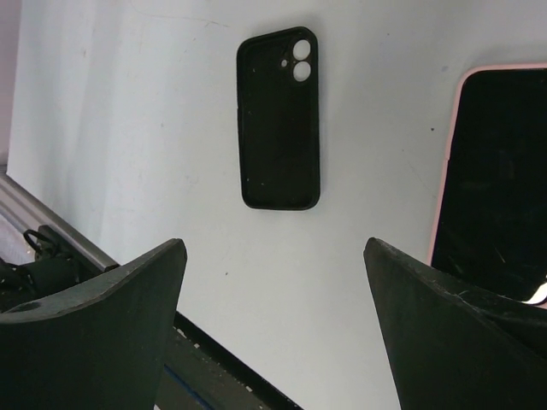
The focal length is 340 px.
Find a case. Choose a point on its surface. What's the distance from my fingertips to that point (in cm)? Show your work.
Where the fingertips would meet: pixel (272, 238), depth: about 14.9 cm
Case: pixel (279, 120), depth: about 29.9 cm
Ahead = object depth - fingertip depth = 29.9 - 14.9 = 15.0 cm
Right of the fingertips: about 0.5 cm
Down from the fingertips: about -8.8 cm
Straight-line distance = sqrt(ahead^2 + right^2 + down^2) = sqrt(15.0^2 + 0.5^2 + (-8.8)^2) = 17.4 cm
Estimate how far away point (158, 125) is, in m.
0.38
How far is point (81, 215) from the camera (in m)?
0.47
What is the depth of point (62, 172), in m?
0.49
